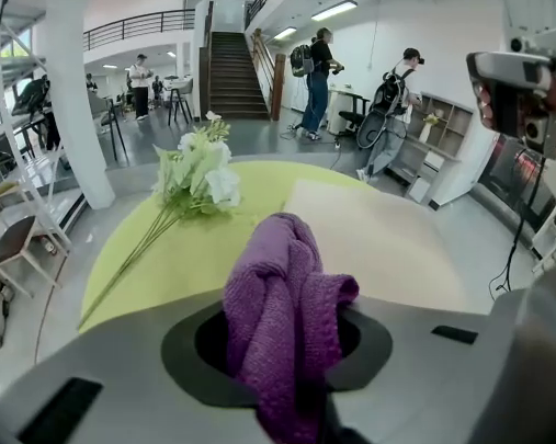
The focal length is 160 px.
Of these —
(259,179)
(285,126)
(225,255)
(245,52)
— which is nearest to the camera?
(225,255)

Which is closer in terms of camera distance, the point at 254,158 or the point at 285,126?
the point at 254,158

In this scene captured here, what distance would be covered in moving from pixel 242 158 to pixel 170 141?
40.37 inches

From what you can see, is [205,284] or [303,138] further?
[303,138]

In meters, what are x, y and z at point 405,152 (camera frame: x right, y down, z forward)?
(1.793, -0.924, 1.845)

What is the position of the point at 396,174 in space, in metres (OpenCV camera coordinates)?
(1.784, -0.669, 2.097)

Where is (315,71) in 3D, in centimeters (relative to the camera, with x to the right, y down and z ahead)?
(49.5, -193.7, 160.3)

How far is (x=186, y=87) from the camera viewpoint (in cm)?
196.2

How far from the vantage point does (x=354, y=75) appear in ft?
7.023

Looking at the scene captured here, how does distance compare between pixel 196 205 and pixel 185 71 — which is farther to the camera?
pixel 185 71

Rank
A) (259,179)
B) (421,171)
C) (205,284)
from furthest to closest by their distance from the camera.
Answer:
(421,171), (259,179), (205,284)

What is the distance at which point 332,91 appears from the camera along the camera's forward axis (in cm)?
227.3

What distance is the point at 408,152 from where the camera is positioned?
1.794 meters

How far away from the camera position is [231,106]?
107.13 inches

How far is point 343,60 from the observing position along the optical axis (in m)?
2.189

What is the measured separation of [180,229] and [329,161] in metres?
2.005

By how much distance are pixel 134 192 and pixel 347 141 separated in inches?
112.85

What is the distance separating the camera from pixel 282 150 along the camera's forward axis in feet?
5.579

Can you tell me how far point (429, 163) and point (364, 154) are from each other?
876 millimetres

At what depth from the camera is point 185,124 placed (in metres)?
2.267

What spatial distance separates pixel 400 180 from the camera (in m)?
2.058

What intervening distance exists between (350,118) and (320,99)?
51.0cm

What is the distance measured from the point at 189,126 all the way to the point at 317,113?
1990 mm
